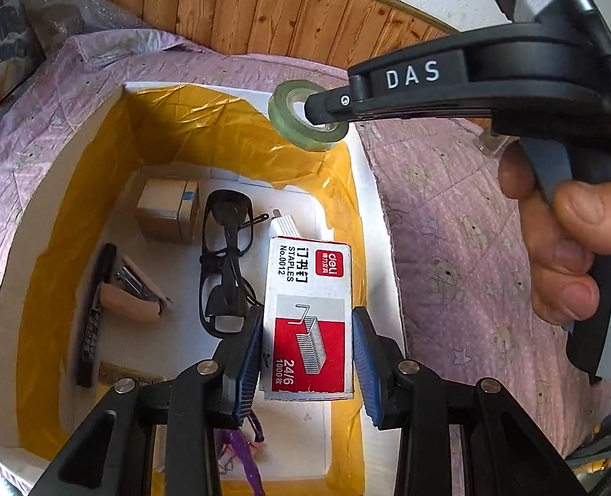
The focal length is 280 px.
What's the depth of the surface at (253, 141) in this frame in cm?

26.6 centimeters

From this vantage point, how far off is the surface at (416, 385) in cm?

6.9 centimeters

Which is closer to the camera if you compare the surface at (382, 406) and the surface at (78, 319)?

the surface at (382, 406)

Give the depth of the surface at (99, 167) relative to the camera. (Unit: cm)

19.3 centimeters

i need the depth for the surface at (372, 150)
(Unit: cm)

42.2 centimeters

